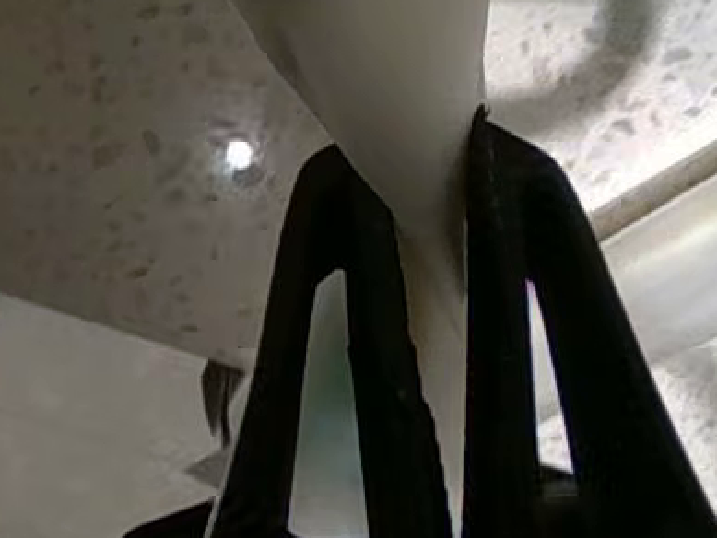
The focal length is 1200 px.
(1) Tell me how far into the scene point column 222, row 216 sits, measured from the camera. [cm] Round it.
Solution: around 23 centimeters
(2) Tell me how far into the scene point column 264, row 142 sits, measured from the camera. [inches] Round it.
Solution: around 9 inches
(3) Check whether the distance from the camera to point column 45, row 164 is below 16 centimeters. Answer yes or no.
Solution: no
